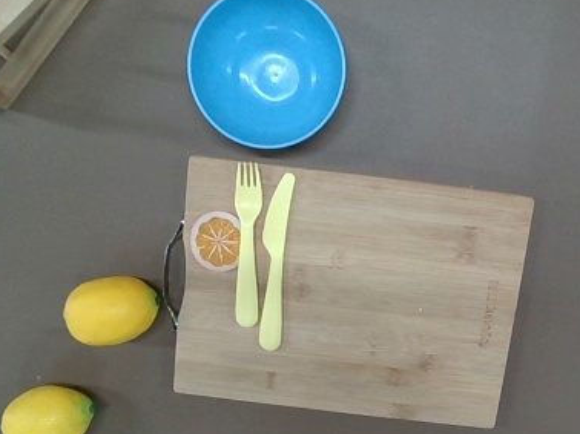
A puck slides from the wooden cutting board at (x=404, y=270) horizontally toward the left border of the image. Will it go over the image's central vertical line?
yes

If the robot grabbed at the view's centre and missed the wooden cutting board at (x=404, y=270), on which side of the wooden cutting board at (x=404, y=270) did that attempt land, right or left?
left

